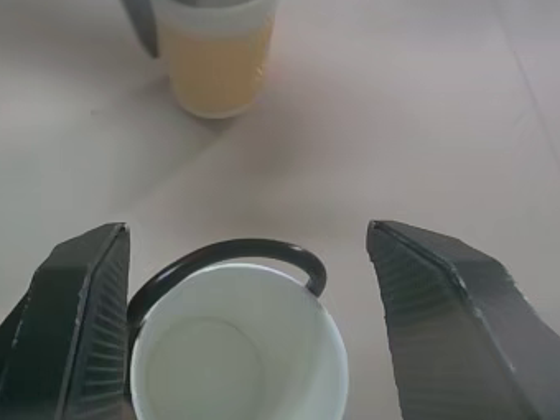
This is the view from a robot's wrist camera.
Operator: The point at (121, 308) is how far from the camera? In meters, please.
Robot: Depth: 0.089 m.
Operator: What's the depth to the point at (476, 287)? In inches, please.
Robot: The camera is 3.1 in from the point at (476, 287).
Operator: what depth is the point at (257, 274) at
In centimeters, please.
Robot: It's about 23.0 cm away.
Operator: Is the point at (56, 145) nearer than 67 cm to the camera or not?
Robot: Yes.
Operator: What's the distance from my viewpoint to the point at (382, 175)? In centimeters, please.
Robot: 38.9 cm from the camera.
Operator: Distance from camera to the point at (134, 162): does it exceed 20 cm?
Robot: Yes.
